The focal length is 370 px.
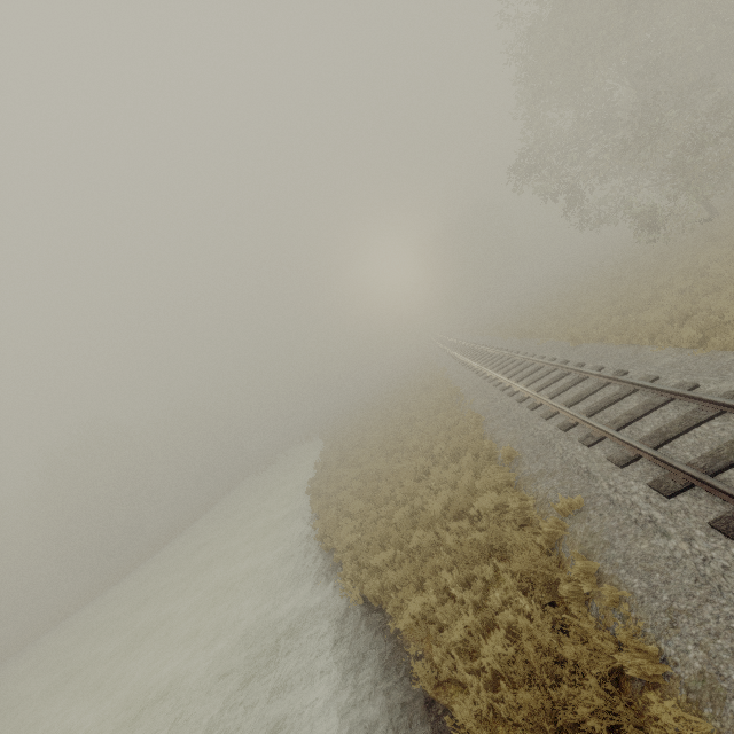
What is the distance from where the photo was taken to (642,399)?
835 centimetres

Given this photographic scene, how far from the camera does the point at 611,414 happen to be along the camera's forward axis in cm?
855

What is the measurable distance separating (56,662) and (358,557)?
27.3 meters

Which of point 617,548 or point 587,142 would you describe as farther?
point 587,142

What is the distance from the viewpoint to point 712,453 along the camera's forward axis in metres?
5.68

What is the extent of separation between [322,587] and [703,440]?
10.0 meters

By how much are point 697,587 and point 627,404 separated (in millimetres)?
5081

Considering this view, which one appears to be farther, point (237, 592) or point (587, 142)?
point (587, 142)

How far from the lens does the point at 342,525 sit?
544 inches

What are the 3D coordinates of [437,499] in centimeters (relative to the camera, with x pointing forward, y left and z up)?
(1052, -202, -380)

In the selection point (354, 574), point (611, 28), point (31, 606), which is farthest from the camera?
point (31, 606)

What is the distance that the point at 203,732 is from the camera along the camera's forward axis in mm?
8648

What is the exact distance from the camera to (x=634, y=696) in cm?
406

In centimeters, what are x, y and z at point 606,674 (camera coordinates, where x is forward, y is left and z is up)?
(410, -267, -344)

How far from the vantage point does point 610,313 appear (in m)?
16.7

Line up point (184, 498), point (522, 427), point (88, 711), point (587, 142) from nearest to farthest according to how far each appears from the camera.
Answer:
1. point (522, 427)
2. point (88, 711)
3. point (587, 142)
4. point (184, 498)

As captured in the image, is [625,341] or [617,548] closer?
[617,548]

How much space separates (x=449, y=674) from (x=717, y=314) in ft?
39.4
